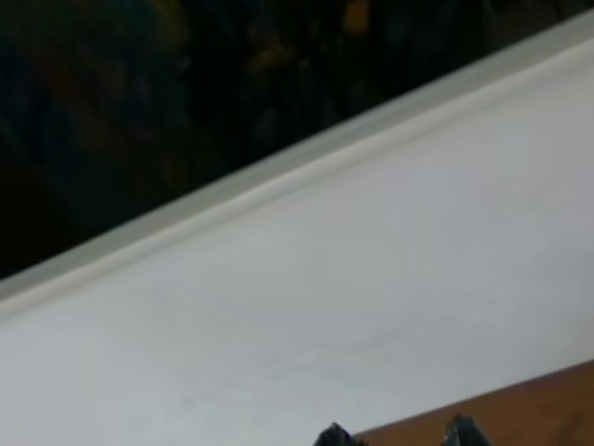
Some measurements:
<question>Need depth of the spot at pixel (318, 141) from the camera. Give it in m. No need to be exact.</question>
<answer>I'd say 0.59 m.</answer>
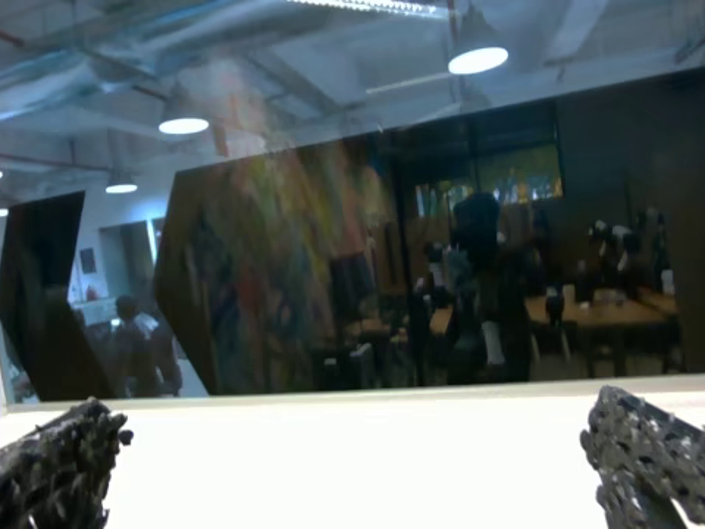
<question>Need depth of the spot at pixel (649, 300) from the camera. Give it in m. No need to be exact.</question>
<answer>I'd say 0.74 m.</answer>
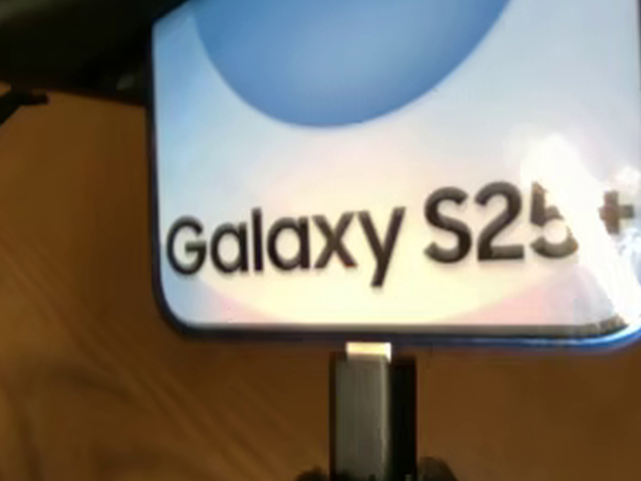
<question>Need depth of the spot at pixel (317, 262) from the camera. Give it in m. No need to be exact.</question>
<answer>I'd say 0.09 m.</answer>
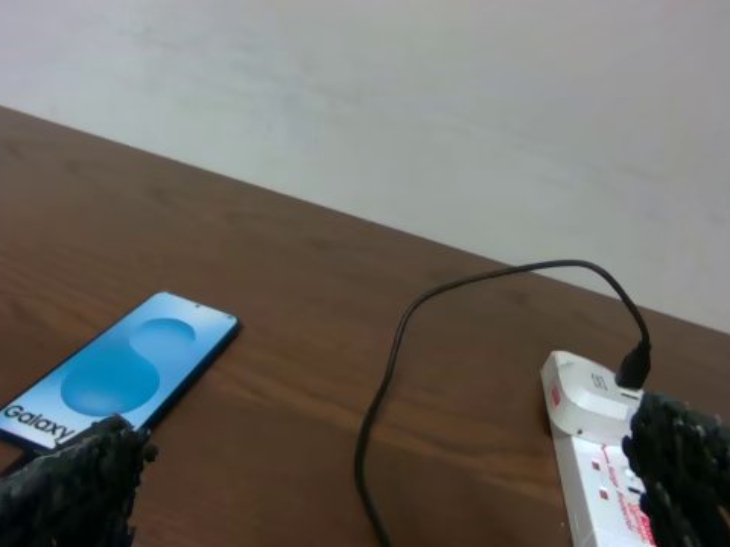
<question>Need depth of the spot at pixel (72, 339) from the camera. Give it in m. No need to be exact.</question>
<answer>I'd say 0.33 m.</answer>
